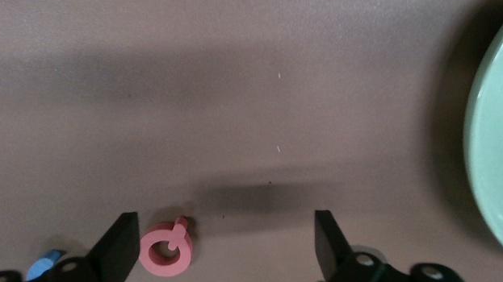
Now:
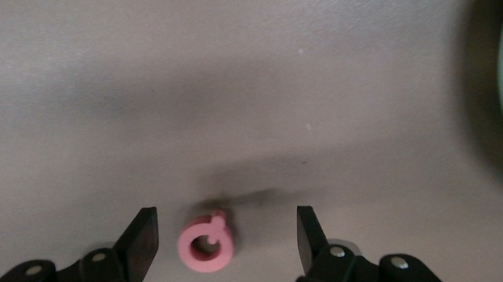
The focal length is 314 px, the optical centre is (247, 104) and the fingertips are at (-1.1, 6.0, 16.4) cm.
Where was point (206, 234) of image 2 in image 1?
[167, 239]
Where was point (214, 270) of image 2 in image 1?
[170, 275]
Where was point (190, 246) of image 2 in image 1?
[149, 250]
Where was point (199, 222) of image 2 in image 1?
[161, 228]
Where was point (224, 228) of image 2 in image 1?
[184, 236]
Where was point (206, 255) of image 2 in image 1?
[164, 259]
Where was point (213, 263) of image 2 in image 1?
[170, 269]
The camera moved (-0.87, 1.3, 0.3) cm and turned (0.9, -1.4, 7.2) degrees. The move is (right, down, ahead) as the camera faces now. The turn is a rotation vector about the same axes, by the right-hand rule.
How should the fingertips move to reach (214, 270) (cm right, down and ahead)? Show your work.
In image 1: (170, 275)
Lens distortion: small, but the shift is too small to rely on once the turn is undone
Depth ≈ 17.8 cm
Right of the camera = (x − centre x) × depth ÷ focal length = (214 − 247) × 17.8 ÷ 314 = -1.9 cm
Down from the camera = (y − centre y) × depth ÷ focal length = (270 − 104) × 17.8 ÷ 314 = 9.4 cm
Offset = (right, down, depth) − fingertips = (-1.9, 9.4, 17.8) − (-1.1, 6.0, 16.4) = (-0.8, 3.4, 1.4) cm
Between the fingers? no
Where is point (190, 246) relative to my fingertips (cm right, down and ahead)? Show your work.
In image 1: (149, 250)
Lens distortion: small
With the camera's turn undone = (149, 250) rotated by (-0.9, 1.4, -7.2) degrees = (176, 266)
Shift in y = 266 − 246 = 20 px
Pixels from centre = 266 − 104 = 162 px
Depth = (focal length × move down − pixels from centre × move ahead) ÷ shift = (314 × 1.3 − 162 × 0.3) ÷ 20 = (408.2 − 48.6) ÷ 20 = 359.6 ÷ 20 = 18.0 cm
Right of the camera = (x − centre x) × depth ÷ focal length = (190 − 247) × 18.0 ÷ 314 = -3.3 cm
Down from the camera = (y − centre y) × depth ÷ focal length = (246 − 104) × 18.0 ÷ 314 = 8.1 cm
Offset = (right, down, depth) − fingertips = (-3.3, 8.1, 18.0) − (-1.1, 6.0, 16.4) = (-2.2, 2.1, 1.6) cm
Between the fingers? no
